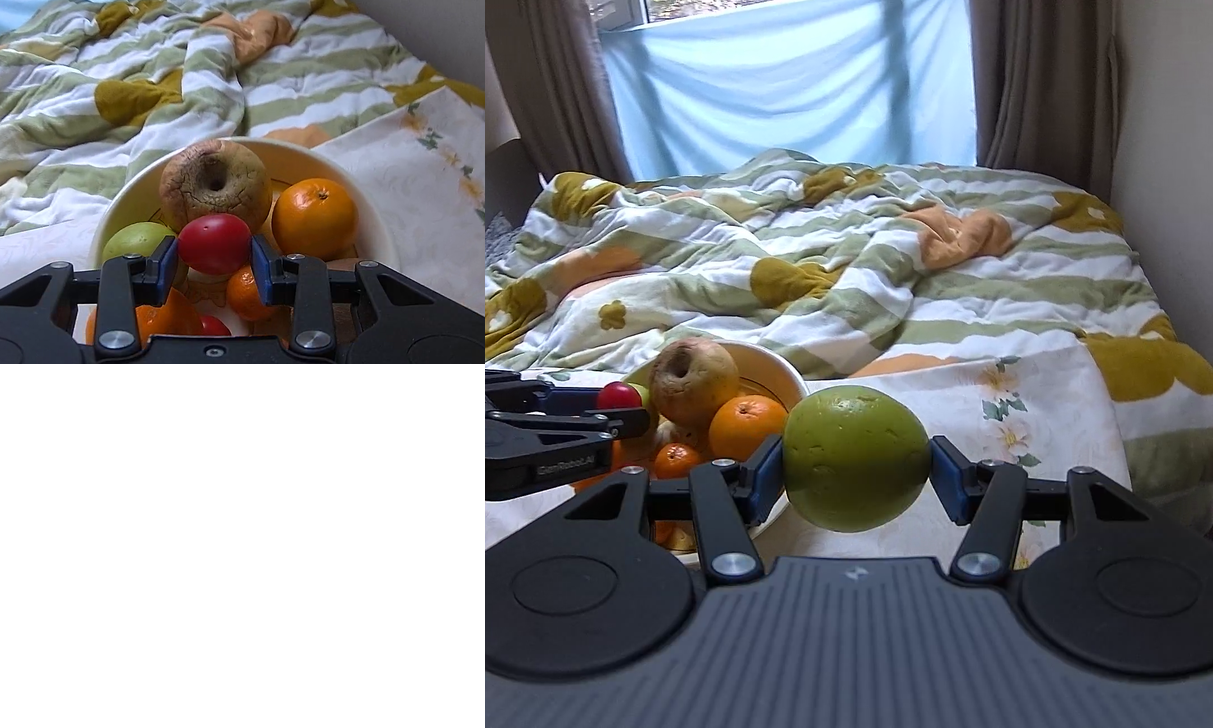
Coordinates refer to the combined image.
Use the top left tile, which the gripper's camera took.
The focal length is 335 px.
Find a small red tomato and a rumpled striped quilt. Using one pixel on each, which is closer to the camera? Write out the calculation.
Small red tomato: at (215, 243), depth ~ 13.3 cm
Rumpled striped quilt: at (125, 71), depth ~ 72.2 cm
Compare the depths: 13.3 < 72.2
Answer: small red tomato
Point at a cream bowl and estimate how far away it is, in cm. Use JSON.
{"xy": [371, 228], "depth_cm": 20.7}
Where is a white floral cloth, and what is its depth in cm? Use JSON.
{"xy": [438, 178], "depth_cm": 26.1}
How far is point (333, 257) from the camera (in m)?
0.193
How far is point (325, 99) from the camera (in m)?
0.592
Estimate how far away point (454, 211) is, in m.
0.238
